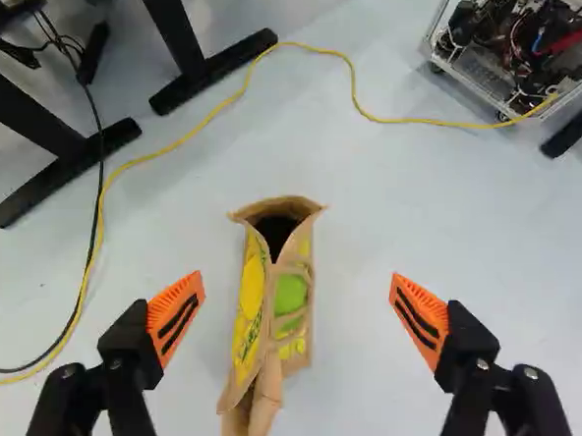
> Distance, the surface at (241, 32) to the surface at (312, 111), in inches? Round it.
20 inches
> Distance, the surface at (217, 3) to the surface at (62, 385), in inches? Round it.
59 inches
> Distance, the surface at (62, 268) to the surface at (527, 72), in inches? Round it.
65 inches
